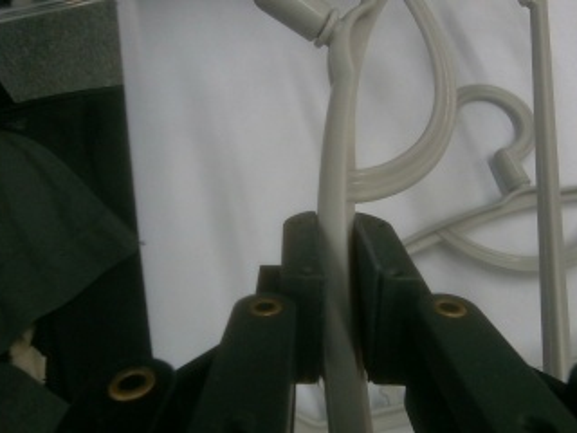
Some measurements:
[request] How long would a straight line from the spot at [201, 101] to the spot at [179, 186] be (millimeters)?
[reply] About 65 millimeters apart.
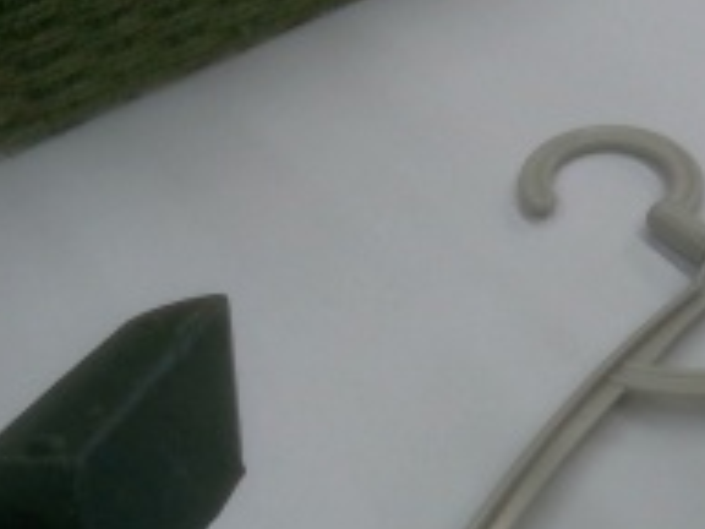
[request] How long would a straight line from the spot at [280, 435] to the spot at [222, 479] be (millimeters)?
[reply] About 145 millimeters apart.
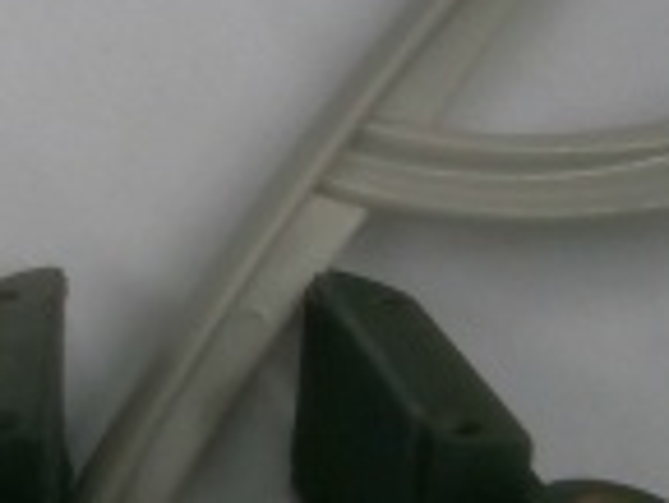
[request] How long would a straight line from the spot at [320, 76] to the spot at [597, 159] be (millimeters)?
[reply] About 32 millimeters apart.
